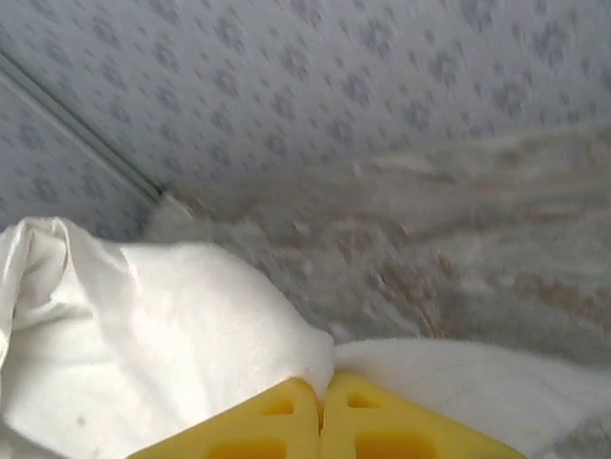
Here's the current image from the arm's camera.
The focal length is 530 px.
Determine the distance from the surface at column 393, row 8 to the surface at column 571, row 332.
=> Roughly 36.8 centimeters.
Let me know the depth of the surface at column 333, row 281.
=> Roughly 63.9 centimeters.
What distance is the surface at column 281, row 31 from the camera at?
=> Roughly 61.9 centimeters.
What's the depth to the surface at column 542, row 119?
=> Roughly 62.1 centimeters.
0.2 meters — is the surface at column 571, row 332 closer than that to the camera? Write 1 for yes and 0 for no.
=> 0
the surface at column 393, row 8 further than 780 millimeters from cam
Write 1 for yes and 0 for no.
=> 0
